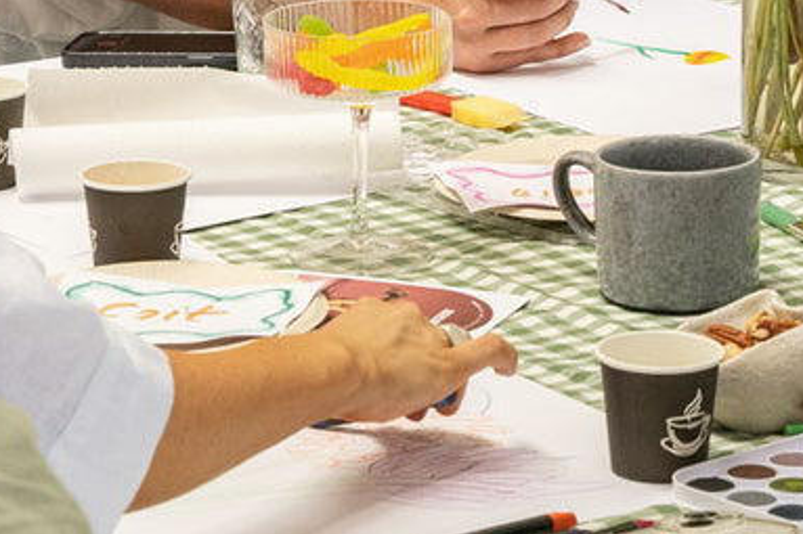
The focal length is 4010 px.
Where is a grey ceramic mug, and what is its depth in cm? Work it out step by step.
Pixel: (667, 218)
Opposite edges: (556, 164), (755, 262)
Apparent size = sqrt((755 - 556)^2 + (262 - 164)^2) = 222 px
Real size ≈ 12.4 cm
Distance from the camera = focal length * real size / apparent size = 4010 * 12.4 / 222 = 224.0 cm
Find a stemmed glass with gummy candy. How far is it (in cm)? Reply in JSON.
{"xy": [355, 74], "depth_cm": 239.9}
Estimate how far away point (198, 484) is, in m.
2.00
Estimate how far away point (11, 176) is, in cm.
249.0
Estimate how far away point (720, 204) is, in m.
2.24
